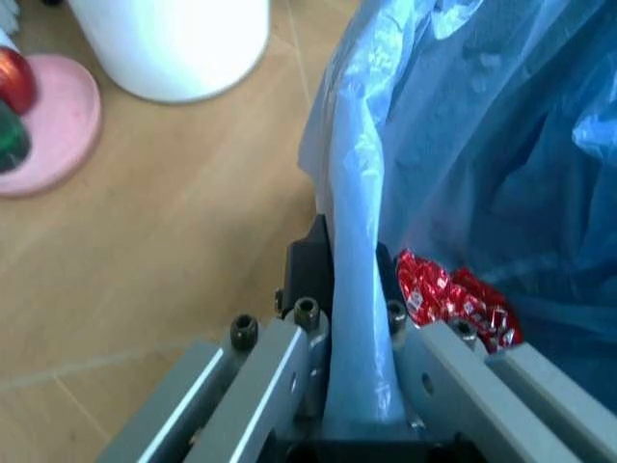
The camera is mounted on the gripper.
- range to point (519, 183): 20.2 cm.
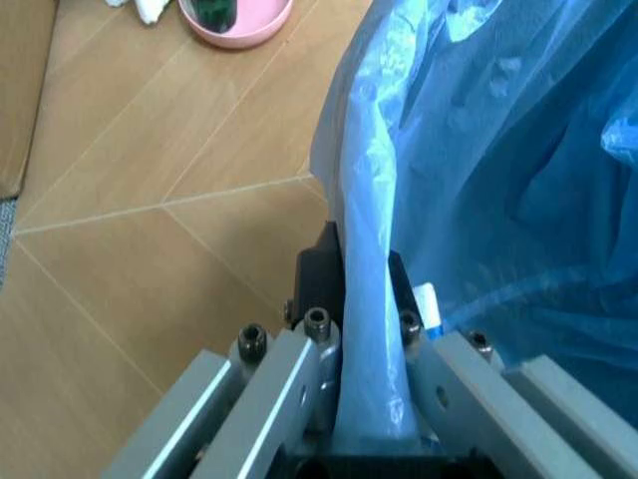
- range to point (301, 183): 48.0 cm.
